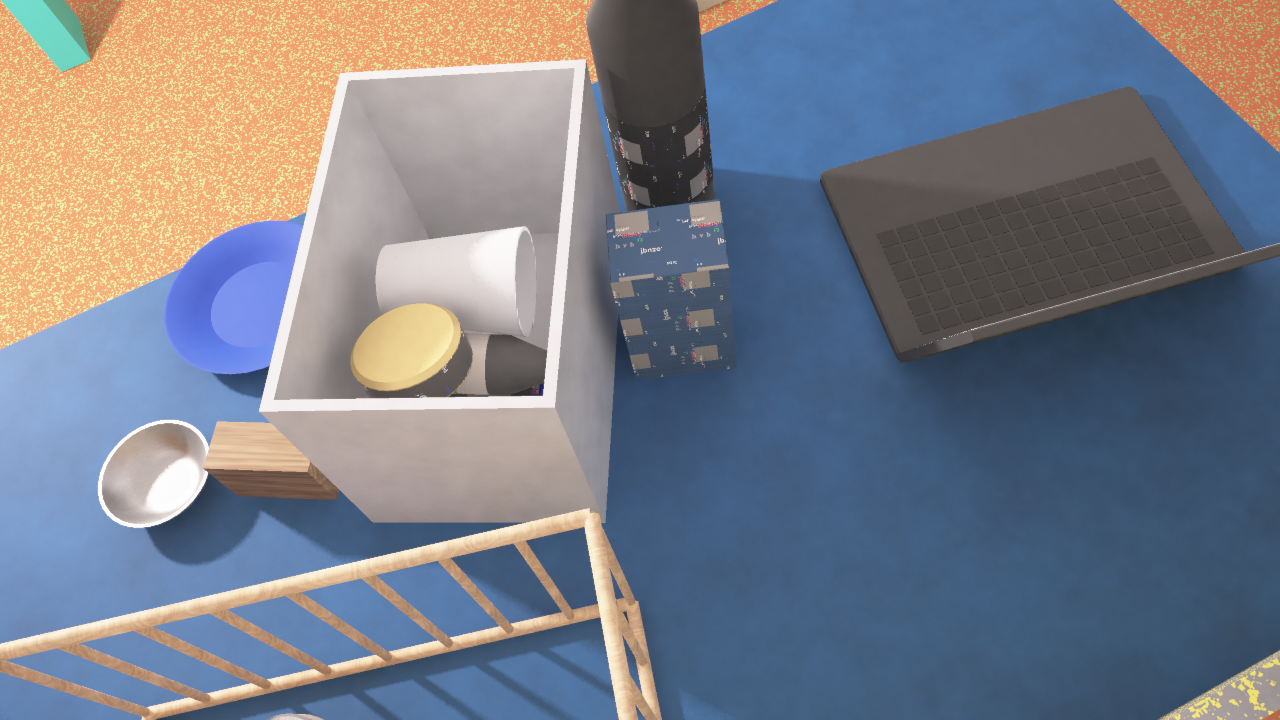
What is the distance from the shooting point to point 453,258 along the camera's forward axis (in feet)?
2.58

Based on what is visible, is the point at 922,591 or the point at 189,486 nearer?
the point at 922,591

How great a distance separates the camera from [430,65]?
2.36 m

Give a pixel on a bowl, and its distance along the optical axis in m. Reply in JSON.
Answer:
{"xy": [153, 474], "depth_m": 0.917}

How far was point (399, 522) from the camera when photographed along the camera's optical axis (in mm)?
871

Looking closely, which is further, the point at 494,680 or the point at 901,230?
the point at 901,230

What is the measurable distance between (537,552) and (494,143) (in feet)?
1.14

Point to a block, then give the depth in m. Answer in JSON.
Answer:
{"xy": [263, 464], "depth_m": 0.841}

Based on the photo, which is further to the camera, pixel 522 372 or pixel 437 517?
pixel 437 517

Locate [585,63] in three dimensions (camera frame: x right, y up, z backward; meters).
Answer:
(-0.042, 0.230, -0.797)

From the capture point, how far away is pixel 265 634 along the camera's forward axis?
2.301 ft

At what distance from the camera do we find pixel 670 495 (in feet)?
2.80

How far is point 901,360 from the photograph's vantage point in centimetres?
87.2

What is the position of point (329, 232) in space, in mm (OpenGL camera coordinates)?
(-235, 97, -778)

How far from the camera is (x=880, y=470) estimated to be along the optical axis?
0.84 m

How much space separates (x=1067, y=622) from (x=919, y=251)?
1.111ft

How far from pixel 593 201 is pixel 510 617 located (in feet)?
1.11

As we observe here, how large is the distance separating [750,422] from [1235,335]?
1.353ft

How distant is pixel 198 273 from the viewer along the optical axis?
1005 millimetres
